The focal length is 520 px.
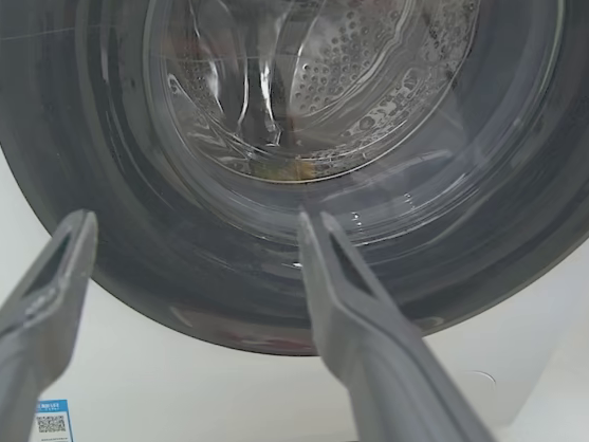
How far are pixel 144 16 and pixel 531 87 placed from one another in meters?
0.29

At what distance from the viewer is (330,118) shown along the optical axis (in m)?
0.45

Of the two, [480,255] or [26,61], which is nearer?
[26,61]

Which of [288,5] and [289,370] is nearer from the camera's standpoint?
[288,5]

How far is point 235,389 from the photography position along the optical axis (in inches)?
21.47

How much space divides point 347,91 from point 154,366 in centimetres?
31.2

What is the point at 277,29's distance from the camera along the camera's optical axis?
39.5cm

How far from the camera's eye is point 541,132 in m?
0.43

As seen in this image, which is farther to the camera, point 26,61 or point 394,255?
point 394,255

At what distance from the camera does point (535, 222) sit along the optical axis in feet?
1.49

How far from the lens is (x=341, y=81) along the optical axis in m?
0.44

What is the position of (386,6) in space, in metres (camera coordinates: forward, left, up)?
(0.408, -0.068, 0.163)

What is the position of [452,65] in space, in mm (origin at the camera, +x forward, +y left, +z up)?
(439, -123, 125)

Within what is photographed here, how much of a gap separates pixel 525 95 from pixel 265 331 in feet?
0.91

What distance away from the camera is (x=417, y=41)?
430 millimetres

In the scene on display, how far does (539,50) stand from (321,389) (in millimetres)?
382

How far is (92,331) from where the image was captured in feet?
1.47

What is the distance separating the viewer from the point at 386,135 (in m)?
0.46

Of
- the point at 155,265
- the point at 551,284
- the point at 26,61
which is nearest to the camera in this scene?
the point at 26,61

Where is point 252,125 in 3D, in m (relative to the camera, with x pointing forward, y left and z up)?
(0.428, 0.035, 0.079)

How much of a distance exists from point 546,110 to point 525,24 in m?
0.07

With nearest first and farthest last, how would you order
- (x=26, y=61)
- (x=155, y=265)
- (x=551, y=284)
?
(x=26, y=61)
(x=155, y=265)
(x=551, y=284)

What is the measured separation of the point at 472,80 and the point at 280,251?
0.667 ft
